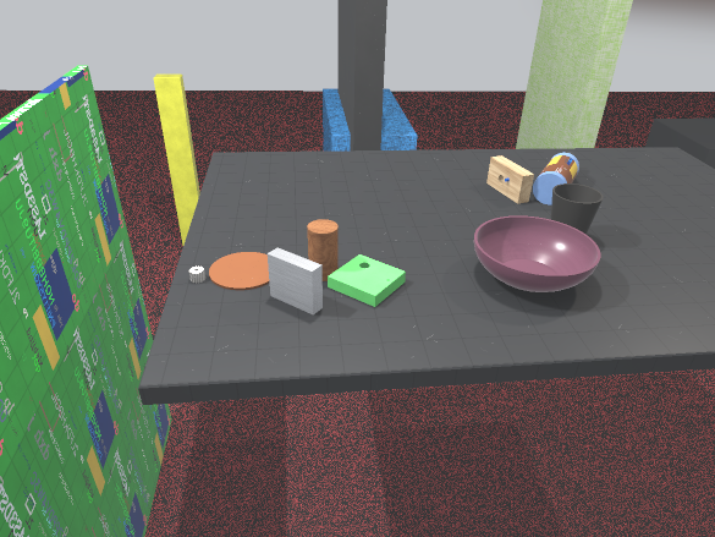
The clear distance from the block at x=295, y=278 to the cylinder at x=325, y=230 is 0.048m.
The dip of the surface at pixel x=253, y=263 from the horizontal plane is 0°.
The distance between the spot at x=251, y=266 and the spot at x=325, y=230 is 0.140m.
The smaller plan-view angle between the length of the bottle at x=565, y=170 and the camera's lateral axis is 61°.
